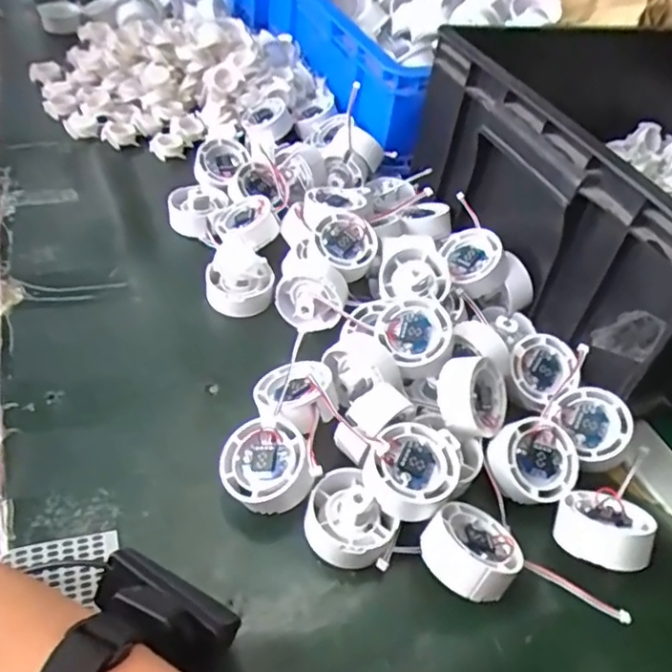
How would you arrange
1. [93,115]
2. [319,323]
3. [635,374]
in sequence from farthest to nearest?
[93,115] > [319,323] > [635,374]

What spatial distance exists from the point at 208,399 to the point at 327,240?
15.9 cm

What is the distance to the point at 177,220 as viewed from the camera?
56.8 centimetres

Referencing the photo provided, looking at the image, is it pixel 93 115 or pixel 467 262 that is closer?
pixel 467 262

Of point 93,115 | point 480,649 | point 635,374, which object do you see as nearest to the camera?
point 480,649

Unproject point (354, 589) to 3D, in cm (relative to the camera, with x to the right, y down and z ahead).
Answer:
(1.1, 14.6, 35.3)

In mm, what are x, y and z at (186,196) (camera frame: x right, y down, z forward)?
(-139, -130, 573)

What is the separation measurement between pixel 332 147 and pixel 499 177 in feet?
0.628

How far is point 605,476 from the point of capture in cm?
42.3

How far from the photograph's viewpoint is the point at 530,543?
1.279 ft

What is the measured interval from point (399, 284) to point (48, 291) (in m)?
0.278

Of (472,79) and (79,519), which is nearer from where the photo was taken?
(79,519)

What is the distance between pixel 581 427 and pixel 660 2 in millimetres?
517

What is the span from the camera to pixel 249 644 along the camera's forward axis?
323 millimetres

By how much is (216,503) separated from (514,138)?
0.349 m

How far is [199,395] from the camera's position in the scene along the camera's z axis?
1.428 feet

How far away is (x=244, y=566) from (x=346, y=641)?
0.071 m

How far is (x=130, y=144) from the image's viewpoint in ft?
2.159

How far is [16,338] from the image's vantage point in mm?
470

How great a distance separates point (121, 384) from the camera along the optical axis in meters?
0.447

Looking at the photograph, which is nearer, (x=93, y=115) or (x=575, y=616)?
(x=575, y=616)

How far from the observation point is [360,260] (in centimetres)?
49.2

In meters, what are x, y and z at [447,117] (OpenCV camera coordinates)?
(0.102, -0.200, 0.564)
